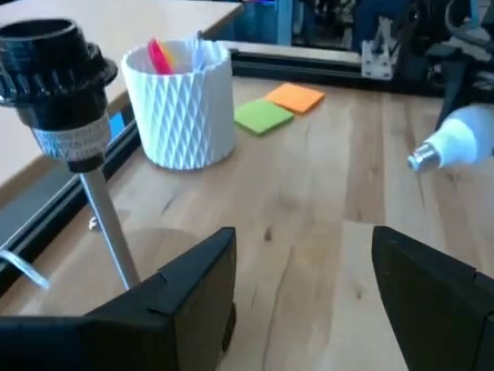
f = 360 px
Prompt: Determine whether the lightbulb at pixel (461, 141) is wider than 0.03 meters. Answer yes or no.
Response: yes

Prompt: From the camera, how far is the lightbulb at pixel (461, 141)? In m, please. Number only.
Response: 0.341

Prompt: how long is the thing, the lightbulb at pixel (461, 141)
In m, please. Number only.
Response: 0.076

